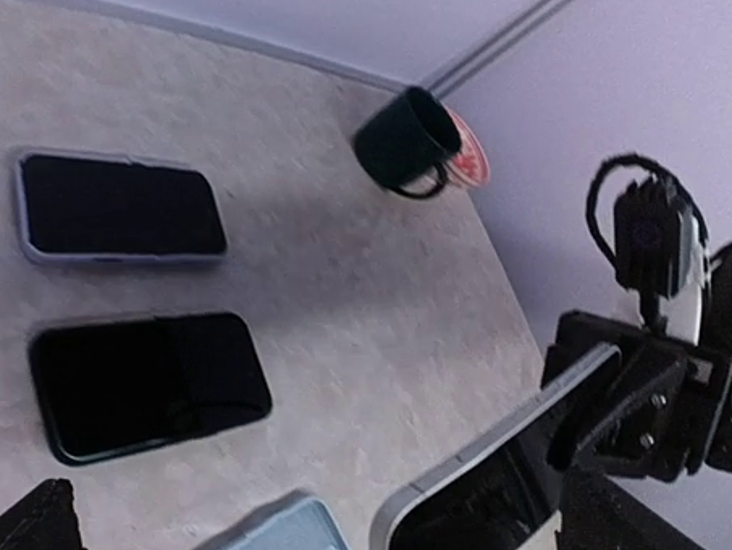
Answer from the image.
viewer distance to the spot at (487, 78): 841 mm
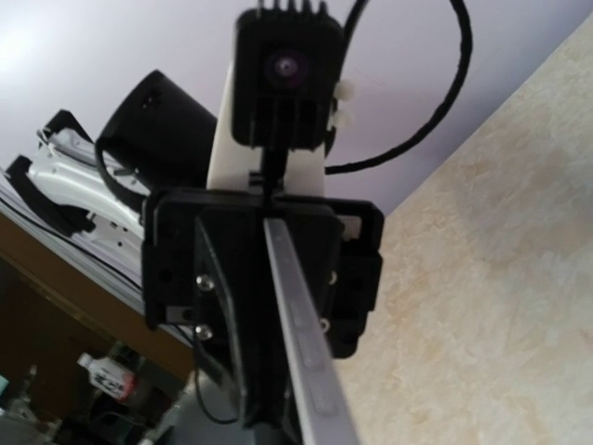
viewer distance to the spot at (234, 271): 151 mm
